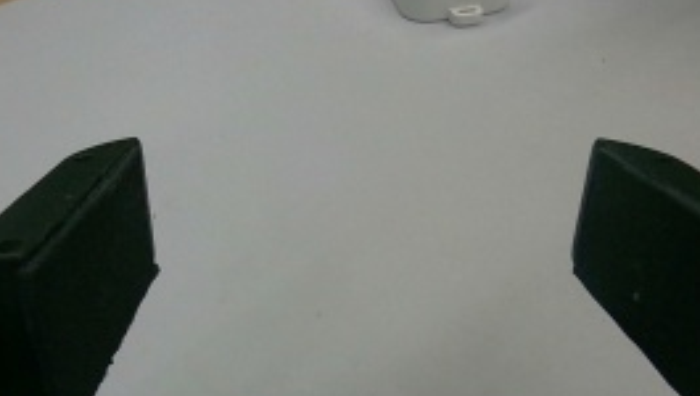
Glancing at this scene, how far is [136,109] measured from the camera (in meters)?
0.305

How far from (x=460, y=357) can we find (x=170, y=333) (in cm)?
10.1

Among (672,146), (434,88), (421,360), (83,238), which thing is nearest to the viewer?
(83,238)

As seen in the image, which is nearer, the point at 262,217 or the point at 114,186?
the point at 114,186

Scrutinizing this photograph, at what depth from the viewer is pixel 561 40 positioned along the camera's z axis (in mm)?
333

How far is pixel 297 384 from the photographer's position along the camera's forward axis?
0.186m

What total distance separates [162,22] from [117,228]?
1.066 feet

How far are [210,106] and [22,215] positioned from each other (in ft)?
0.766

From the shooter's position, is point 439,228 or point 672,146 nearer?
point 439,228

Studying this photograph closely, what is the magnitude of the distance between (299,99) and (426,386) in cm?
17.3

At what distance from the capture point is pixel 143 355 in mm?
195

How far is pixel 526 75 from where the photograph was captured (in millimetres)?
309

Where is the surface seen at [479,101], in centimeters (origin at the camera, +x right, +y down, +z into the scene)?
(6.5, -4.9, 29.4)

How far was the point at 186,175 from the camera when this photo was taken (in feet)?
0.865

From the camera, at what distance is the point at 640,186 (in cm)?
9.0

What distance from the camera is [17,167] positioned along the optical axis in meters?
0.274

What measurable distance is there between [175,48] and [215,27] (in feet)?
0.108

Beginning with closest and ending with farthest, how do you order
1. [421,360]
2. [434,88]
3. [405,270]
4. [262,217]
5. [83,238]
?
[83,238] → [421,360] → [405,270] → [262,217] → [434,88]

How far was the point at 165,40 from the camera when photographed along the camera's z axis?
1.177 ft

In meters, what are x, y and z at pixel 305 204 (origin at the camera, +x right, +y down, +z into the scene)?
(-0.020, 0.003, 0.246)

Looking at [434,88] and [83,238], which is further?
[434,88]

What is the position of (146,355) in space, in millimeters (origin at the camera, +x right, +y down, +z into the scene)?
(-71, 54, 195)

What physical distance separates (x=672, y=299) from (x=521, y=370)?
0.357ft
